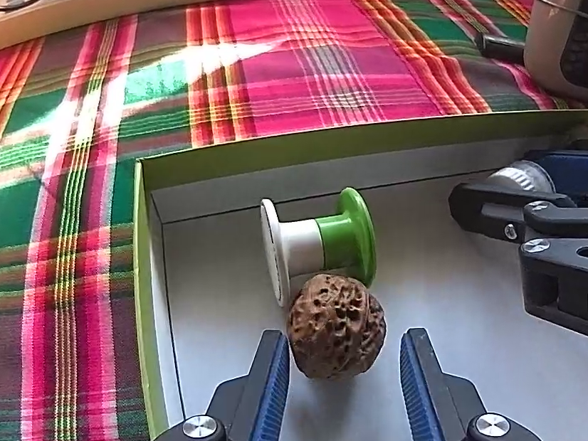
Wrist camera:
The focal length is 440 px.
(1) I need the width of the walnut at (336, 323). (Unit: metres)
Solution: Best guess: 0.028 metres.
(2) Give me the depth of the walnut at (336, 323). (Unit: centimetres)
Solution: Close to 11.5 centimetres.
